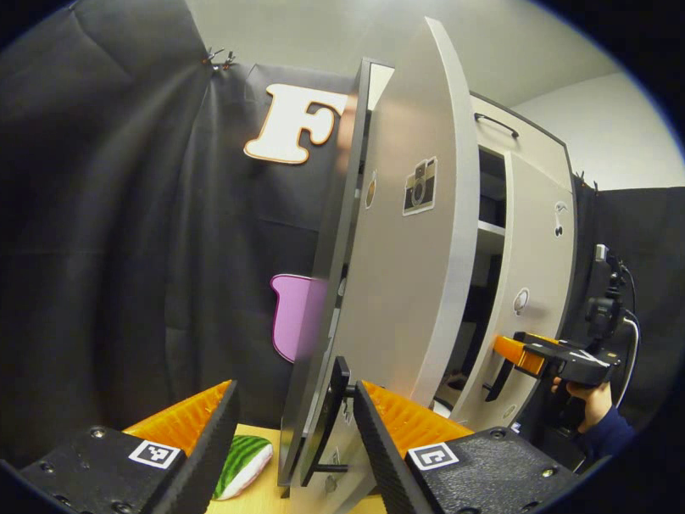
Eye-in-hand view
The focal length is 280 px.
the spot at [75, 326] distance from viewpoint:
278mm
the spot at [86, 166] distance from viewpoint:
259mm
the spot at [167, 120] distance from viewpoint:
488mm
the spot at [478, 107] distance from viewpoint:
394mm
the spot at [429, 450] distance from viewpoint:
66mm
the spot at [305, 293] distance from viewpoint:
694mm
